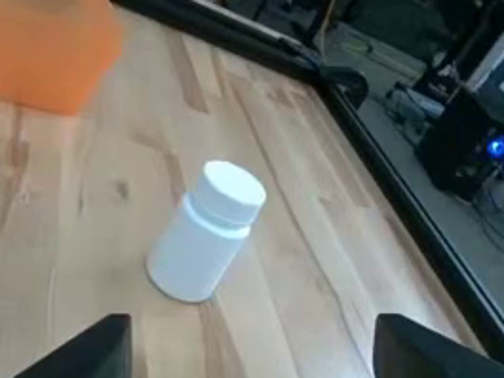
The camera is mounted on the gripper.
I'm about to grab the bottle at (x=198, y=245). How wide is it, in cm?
about 4 centimeters
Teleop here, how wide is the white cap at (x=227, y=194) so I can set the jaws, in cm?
about 3 centimeters
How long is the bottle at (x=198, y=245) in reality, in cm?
about 8 centimeters
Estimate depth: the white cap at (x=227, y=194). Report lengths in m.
about 0.30 meters
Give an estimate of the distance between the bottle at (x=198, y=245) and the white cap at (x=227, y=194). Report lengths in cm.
about 3 centimeters
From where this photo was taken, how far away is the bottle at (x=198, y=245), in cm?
about 32 centimeters
